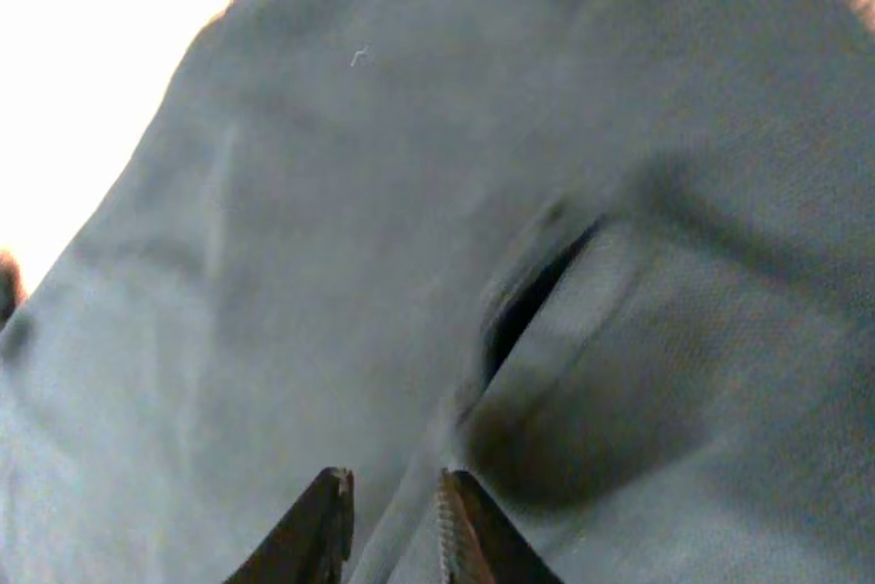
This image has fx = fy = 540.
find the forward offset of the fabric at pixel [502, 239] from the fingertips along the tool axis
(Unit: centimetres) Digits only.
4.9
what's the side-to-side gap from the fingers to the fabric at pixel [502, 239]
(Unit: centimetres)
2.5 to the right
which way in the cam pic up or down so the jaws face the fabric at pixel [502, 239]
up
